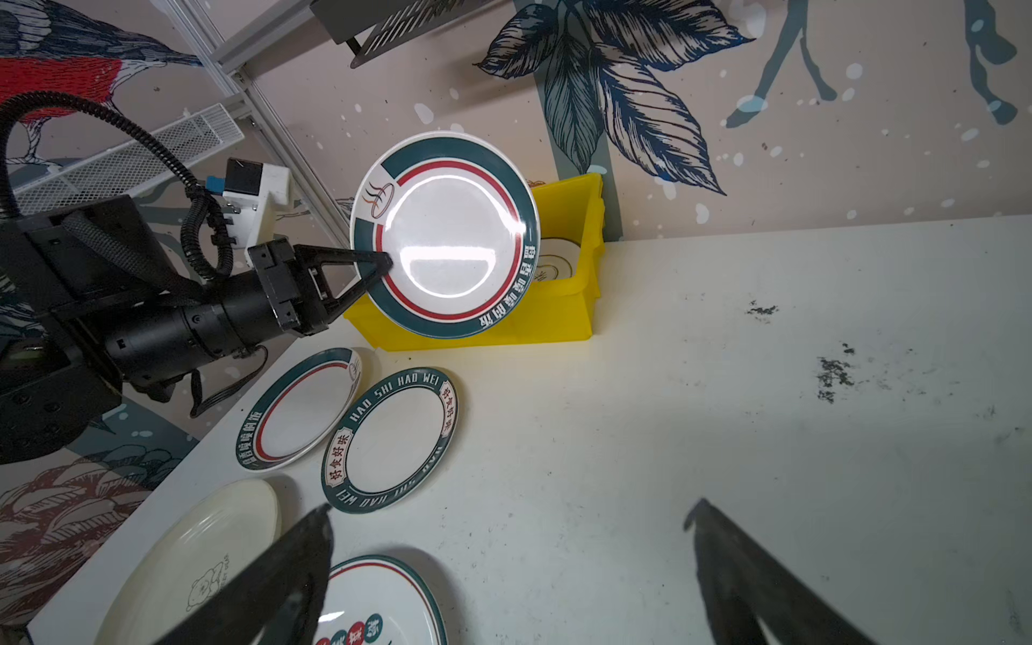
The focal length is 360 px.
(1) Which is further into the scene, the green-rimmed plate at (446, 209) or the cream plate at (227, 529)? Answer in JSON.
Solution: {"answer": "cream plate"}
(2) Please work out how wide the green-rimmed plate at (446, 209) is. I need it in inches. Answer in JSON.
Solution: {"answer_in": 5.8}
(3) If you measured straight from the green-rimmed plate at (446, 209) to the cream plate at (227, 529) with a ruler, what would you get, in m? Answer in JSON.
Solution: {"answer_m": 0.439}
